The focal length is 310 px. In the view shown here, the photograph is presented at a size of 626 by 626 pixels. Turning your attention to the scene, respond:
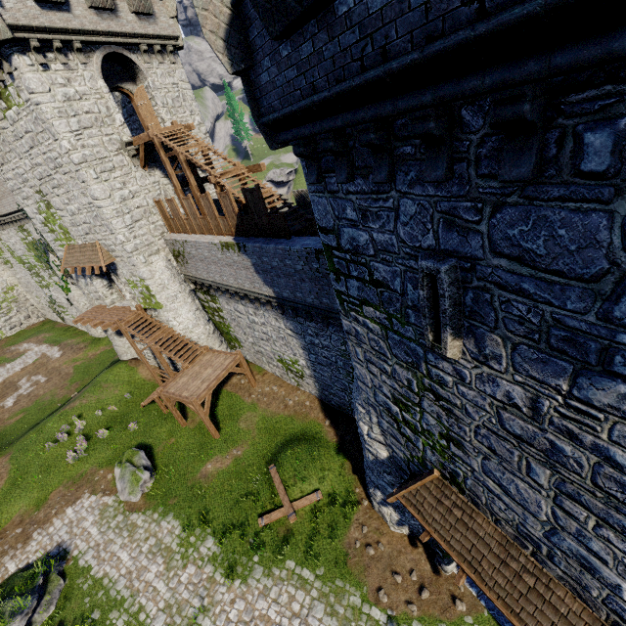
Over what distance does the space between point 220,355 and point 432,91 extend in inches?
743

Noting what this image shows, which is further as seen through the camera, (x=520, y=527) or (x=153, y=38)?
(x=153, y=38)

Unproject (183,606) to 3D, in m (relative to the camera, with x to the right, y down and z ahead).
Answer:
(-4.99, 11.31, 12.05)

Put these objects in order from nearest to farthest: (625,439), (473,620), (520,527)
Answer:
(625,439), (520,527), (473,620)

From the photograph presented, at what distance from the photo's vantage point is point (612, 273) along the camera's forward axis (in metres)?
3.03

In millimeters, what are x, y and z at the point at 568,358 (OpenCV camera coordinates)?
(3103, 552, 3797)

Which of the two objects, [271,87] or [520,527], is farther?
[520,527]

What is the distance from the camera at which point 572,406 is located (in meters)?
4.05

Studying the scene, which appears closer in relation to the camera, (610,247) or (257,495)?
(610,247)

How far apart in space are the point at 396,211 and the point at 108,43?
69.8 feet

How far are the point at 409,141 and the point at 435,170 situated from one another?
67 centimetres

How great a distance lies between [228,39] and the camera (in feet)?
17.9

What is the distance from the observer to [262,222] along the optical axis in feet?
43.3

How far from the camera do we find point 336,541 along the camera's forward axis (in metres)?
12.6

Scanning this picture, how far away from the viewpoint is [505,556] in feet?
21.9

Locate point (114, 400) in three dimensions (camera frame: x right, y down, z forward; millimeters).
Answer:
(-14990, 6625, 23688)

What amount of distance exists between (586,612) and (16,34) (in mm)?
26034

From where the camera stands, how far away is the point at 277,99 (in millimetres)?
5496

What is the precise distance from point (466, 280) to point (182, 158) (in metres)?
16.5

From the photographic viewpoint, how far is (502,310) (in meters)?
4.26

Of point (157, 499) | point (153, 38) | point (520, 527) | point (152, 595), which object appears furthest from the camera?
point (153, 38)

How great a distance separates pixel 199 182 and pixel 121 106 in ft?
35.5

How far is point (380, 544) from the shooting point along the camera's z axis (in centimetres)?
1202
